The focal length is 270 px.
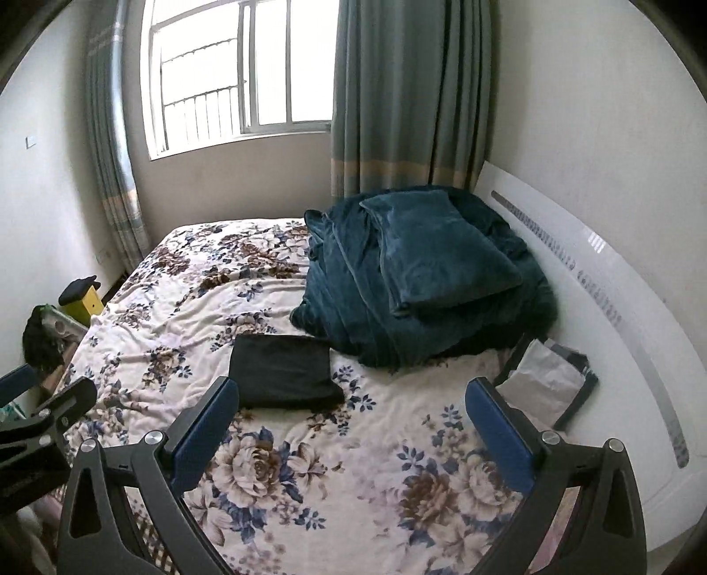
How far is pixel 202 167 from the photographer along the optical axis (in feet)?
4.844

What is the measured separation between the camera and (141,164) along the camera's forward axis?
139.7cm

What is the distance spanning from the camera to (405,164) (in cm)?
139.3

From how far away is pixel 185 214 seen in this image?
1.680 m

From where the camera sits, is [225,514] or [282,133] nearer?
[225,514]

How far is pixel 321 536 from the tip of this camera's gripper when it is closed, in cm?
59.6

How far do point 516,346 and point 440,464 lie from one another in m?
0.427

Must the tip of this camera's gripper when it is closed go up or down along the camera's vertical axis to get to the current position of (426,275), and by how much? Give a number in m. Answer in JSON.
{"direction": "up", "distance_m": 0.110}

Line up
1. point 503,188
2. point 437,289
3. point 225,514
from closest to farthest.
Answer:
1. point 225,514
2. point 437,289
3. point 503,188

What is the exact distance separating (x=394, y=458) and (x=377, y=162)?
4.649 ft

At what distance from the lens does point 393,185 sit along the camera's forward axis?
144.2 centimetres

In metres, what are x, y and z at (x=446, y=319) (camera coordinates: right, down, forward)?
(0.270, 0.049, 0.722)

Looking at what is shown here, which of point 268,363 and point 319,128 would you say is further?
point 319,128

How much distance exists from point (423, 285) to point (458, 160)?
40.31 inches

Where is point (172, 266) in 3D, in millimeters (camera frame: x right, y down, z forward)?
(-874, -174, 1142)

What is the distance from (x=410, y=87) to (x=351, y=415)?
1.569 metres

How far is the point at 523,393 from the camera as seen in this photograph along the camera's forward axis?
0.596m

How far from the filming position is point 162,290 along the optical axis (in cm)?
100.1

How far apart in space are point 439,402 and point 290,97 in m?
1.774

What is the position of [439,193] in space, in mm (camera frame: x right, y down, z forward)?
(397, -480, 1090)

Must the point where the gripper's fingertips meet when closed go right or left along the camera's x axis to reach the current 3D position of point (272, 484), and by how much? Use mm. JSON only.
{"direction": "left", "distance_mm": 189}

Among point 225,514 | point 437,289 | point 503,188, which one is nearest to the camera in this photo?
point 225,514

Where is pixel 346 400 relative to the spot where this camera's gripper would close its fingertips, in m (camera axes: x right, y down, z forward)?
(-0.008, 0.233, 0.584)

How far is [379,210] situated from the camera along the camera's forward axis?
1058mm

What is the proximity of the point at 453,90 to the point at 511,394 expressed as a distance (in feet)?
4.794

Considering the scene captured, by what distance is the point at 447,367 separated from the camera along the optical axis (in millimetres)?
766

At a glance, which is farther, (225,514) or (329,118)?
(329,118)
